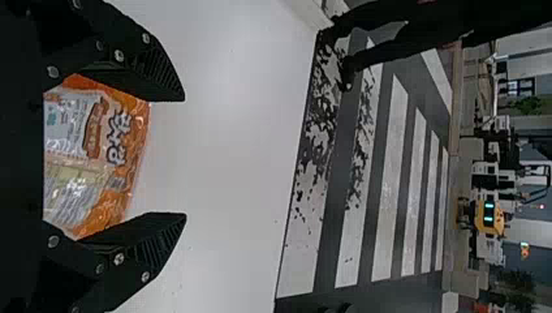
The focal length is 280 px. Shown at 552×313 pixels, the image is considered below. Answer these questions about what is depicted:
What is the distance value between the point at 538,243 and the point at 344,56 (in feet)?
37.531

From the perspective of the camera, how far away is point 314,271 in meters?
1.987

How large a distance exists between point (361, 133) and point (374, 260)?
1.272 m

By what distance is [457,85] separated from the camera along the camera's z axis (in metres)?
5.734

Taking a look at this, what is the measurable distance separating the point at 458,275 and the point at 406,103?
3842 mm

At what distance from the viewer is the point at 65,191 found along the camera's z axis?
246 millimetres

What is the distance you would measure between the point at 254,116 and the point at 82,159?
29.1cm

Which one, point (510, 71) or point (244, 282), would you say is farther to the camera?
point (510, 71)

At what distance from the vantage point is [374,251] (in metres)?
2.789

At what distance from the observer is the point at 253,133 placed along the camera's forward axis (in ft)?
1.638

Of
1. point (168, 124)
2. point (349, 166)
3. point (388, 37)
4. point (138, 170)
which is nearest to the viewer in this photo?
point (138, 170)

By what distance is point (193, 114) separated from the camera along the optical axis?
1.337ft

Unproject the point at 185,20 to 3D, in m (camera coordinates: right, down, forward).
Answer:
(-0.134, -0.191, 0.397)

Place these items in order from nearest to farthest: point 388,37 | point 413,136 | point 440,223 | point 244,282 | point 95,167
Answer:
point 95,167 < point 244,282 < point 388,37 < point 413,136 < point 440,223

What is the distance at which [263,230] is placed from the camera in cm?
52.0

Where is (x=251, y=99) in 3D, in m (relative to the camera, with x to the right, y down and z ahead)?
(-0.050, -0.097, 0.495)

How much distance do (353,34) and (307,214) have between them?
1.573 meters

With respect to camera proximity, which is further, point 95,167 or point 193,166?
point 193,166

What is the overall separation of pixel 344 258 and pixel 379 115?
4.753 ft

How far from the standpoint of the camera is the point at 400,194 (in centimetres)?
336.7

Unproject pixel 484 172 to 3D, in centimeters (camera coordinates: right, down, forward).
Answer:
(533.4, 45.8, 731.5)

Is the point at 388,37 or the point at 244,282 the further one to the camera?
the point at 388,37

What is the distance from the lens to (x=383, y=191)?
295.8 cm
